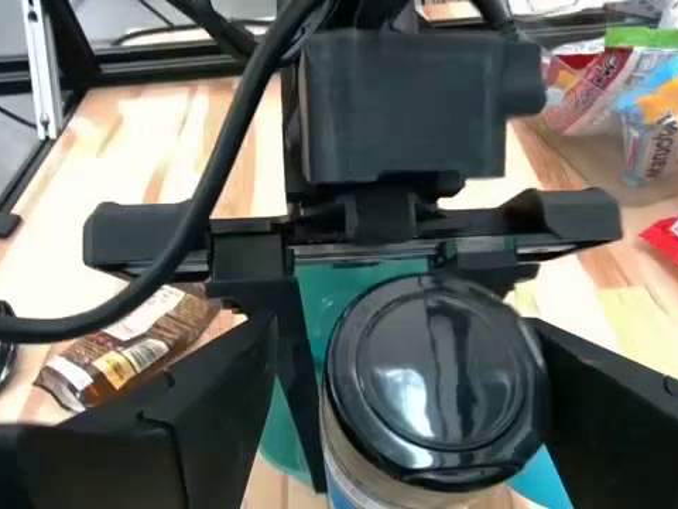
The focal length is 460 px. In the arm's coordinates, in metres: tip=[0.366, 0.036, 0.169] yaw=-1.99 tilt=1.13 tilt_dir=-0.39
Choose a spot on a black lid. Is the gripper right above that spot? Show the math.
Black lid: at (438, 381)
Spot straight below the gripper: (399, 334)
Error right in the image ≈ 0.006 m
Error up in the image ≈ -0.020 m
Image right, in the arm's axes = (cos(yaw), sin(yaw)) = (cos(-1.99), sin(-1.99)) = (-0.407, -0.913)
Image up, in the arm's axes = (-sin(yaw), cos(yaw)) = (0.913, -0.407)
Move = error right * image right + error up * image up = 0.006 * (-0.407, -0.913) + (-0.020) * (0.913, -0.407) = (-0.021, 0.003) m
Target = tip + move = (0.366, 0.036) + (-0.021, 0.003) = (0.345, 0.039) m
Distance to move = sqrt((-0.021)^2 + 0.003^2) = 0.021 m
Lined up (within 0.02 m)? 0.021 >= 0.02, so no
